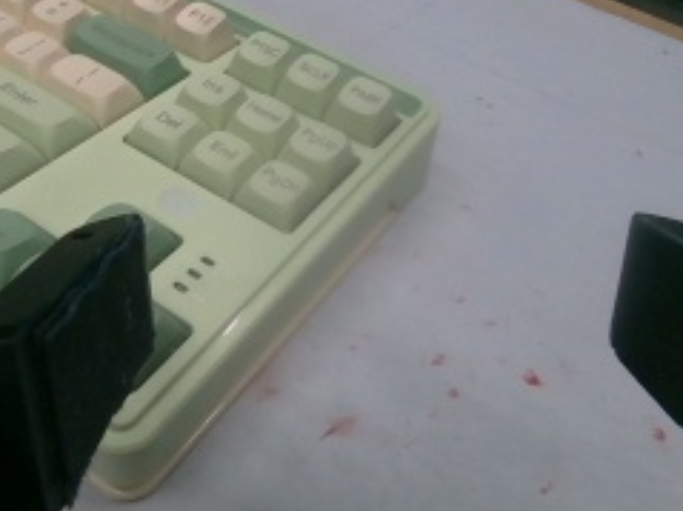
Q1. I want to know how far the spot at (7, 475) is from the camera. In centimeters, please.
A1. Close to 6.5 cm.

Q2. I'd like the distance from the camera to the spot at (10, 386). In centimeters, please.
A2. 6.3 cm, roughly.

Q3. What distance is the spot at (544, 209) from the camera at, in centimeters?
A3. 23.6 cm.

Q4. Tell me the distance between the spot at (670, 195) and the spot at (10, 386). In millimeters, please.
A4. They're about 267 mm apart.

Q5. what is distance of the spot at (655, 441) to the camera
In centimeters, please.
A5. Roughly 17.2 cm.

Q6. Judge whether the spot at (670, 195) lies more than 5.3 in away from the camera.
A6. Yes

